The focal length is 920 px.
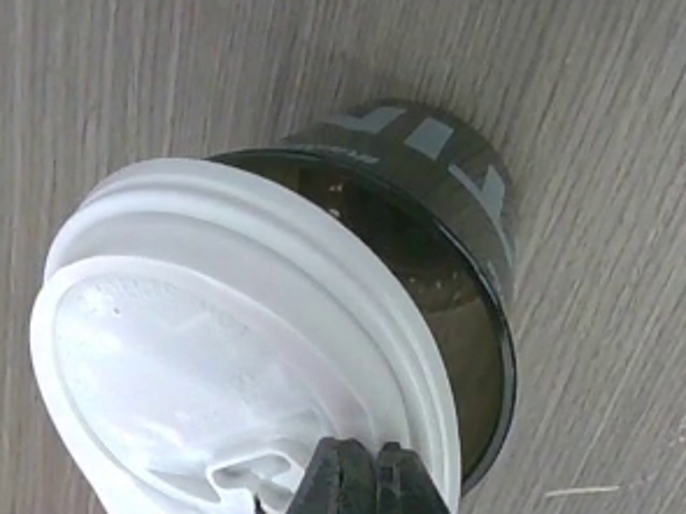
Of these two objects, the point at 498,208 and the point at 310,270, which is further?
the point at 498,208

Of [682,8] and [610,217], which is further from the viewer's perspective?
[610,217]

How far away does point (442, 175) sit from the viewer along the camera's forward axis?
0.640ft

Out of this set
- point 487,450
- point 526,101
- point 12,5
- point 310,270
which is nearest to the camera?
point 310,270

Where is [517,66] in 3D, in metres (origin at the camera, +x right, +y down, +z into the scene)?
(0.046, -0.049, 0.241)

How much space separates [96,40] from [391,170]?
0.138 m

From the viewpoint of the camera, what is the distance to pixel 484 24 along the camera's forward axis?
0.786ft

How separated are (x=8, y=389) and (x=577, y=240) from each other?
0.223 metres

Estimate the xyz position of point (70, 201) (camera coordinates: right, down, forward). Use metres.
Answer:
(-0.088, -0.018, 0.305)

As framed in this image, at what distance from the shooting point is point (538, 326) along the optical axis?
10.59 inches

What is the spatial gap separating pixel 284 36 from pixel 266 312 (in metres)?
0.138

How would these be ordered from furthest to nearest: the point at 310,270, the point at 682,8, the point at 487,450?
1. the point at 682,8
2. the point at 487,450
3. the point at 310,270

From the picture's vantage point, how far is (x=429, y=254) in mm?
164

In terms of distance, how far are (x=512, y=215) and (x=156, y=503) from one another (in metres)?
0.131

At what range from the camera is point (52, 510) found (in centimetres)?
37.2

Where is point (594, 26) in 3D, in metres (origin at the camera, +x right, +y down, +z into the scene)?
(0.063, -0.057, 0.231)

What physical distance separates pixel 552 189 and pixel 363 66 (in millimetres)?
61

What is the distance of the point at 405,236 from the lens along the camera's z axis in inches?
6.42

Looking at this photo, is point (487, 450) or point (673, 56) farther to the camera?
point (673, 56)

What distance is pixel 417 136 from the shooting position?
0.218 metres

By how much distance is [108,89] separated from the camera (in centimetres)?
28.4

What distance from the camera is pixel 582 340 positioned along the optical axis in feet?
0.873

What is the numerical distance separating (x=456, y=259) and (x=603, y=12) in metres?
0.098
